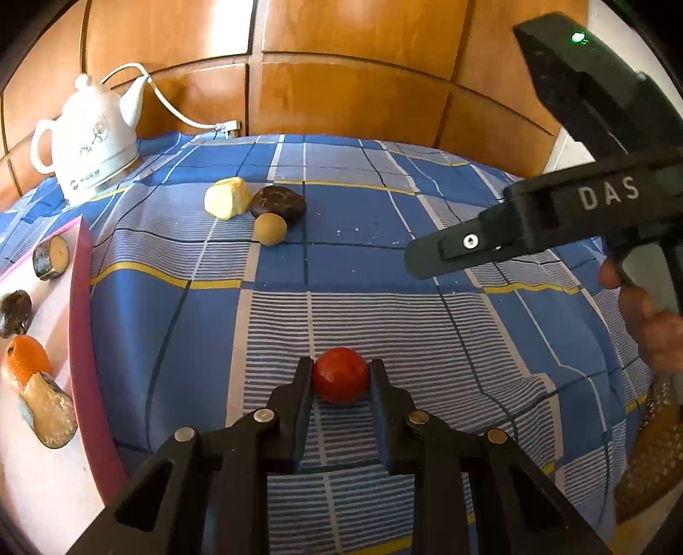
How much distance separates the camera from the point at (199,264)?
About 0.164 m.
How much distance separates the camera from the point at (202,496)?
About 0.049 m.
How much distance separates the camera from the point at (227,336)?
About 0.131 m.
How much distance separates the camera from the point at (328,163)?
About 0.311 m.
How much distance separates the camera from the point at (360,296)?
About 0.166 m.
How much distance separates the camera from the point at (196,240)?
About 0.180 m.
